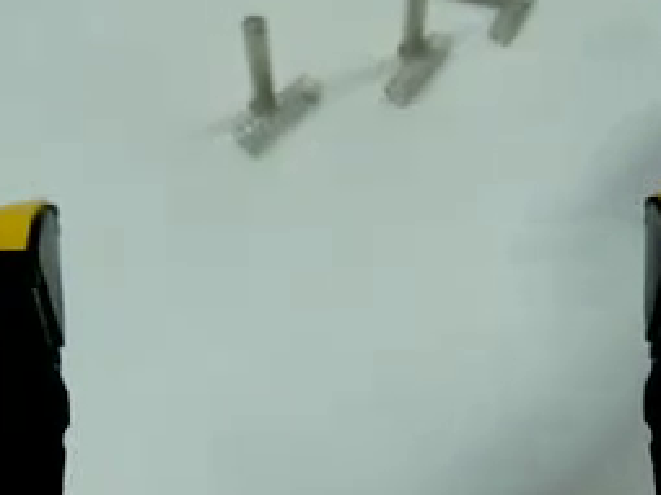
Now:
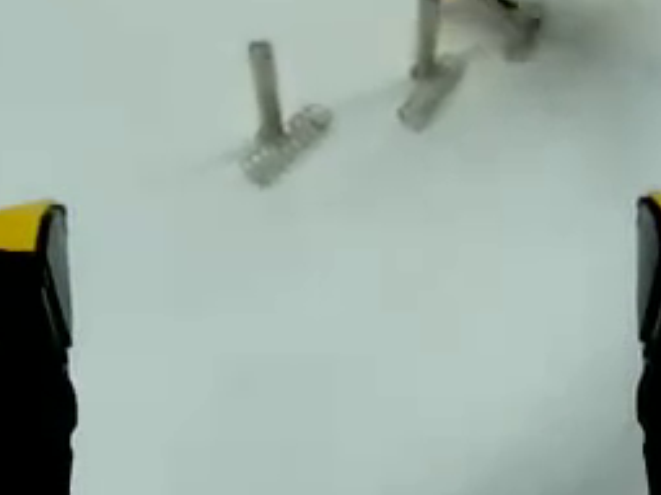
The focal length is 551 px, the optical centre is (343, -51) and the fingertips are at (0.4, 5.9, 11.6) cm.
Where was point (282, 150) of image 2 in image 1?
[274, 121]
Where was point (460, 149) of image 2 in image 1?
[445, 127]
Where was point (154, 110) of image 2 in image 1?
[151, 82]
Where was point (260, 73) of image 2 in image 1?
[253, 47]
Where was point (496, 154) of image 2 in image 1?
[480, 134]
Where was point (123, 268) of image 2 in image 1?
[119, 236]
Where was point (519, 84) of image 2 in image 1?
[505, 65]
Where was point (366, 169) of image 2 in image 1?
[355, 144]
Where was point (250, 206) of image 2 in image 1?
[241, 177]
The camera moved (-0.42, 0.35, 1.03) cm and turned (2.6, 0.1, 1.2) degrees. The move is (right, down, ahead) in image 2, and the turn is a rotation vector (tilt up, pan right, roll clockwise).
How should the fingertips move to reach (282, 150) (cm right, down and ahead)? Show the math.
In image 1: (274, 121)
Lens distortion: small
Corrected for the turn = (274, 121) rotated by (-2.6, -0.1, -1.2) degrees = (276, 150)
Disparity in x = 276 - 282 = -6 px, too small to triangulate
Depth by eye ≈ 26.1 cm
Right of the camera ≈ -3.1 cm
Down from the camera ≈ 10.0 cm
From the fingertips = (right, down, depth) - fingertips = (-3.1, 10.0, 26.1) - (0.4, 5.9, 11.6) = (-3.5, 4.1, 14.5) cm
Between the fingers? no
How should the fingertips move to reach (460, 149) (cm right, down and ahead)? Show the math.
In image 1: (445, 127)
Lens distortion: too large to triangulate
Depth by eye ≈ 25.9 cm
Right of the camera ≈ 5.8 cm
Down from the camera ≈ 10.0 cm
From the fingertips = (right, down, depth) - fingertips = (5.8, 10.0, 25.9) - (0.4, 5.9, 11.6) = (5.4, 4.1, 14.3) cm
Between the fingers? no
